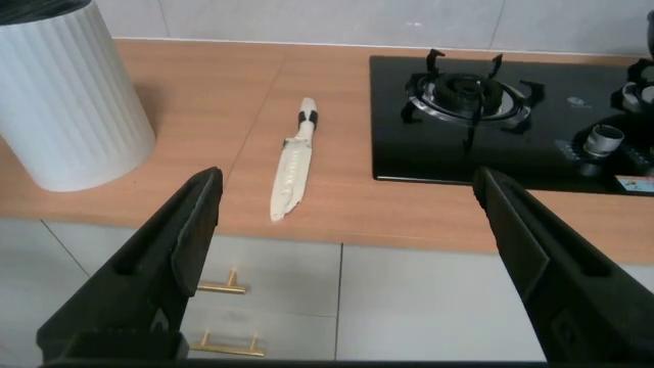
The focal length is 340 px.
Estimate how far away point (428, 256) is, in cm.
42.4
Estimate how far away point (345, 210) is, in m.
0.40
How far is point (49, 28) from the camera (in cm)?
32.1
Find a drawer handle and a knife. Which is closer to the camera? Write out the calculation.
Drawer handle: pixel (228, 287), depth ~ 47.2 cm
Knife: pixel (291, 175), depth ~ 42.8 cm
Compare the depths: 42.8 < 47.2
Closer: knife
